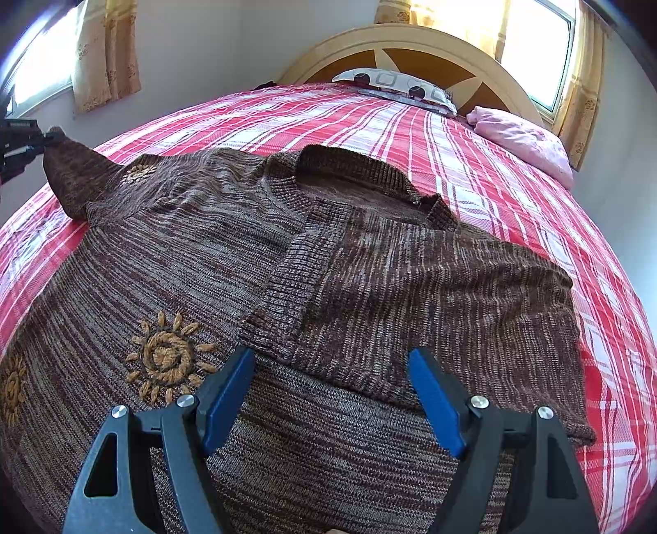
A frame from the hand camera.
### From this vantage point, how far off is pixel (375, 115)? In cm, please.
58.0

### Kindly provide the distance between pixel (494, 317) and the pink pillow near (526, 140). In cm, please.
117.7

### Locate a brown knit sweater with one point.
(254, 263)

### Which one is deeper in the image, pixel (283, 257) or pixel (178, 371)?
pixel (283, 257)

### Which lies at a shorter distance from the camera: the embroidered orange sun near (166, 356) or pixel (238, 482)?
pixel (238, 482)

